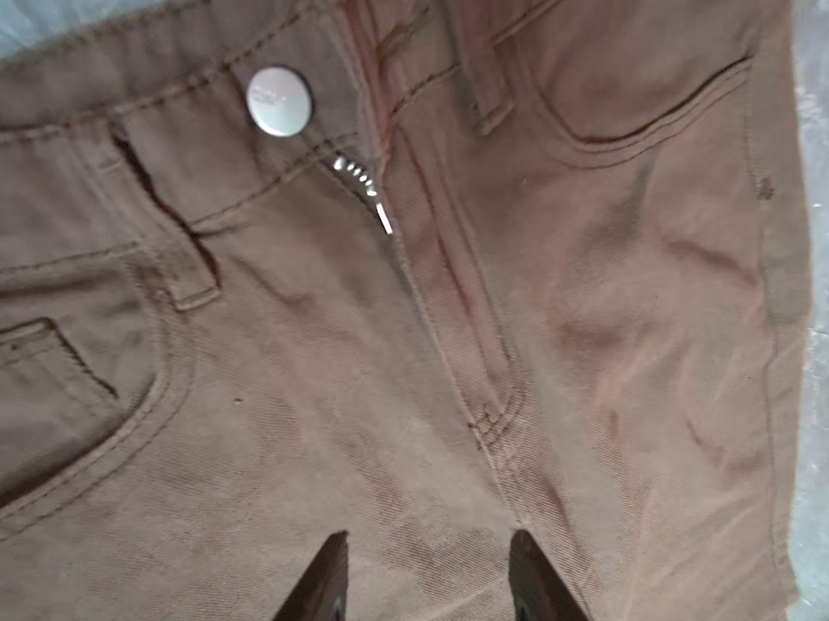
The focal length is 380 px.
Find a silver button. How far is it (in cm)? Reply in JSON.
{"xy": [280, 102], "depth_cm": 11.2}
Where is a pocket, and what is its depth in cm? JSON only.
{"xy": [619, 71], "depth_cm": 15.2}
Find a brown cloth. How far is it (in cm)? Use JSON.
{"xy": [201, 375], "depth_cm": 13.4}
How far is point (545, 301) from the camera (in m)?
0.17
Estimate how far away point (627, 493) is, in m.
0.25
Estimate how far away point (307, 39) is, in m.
0.11
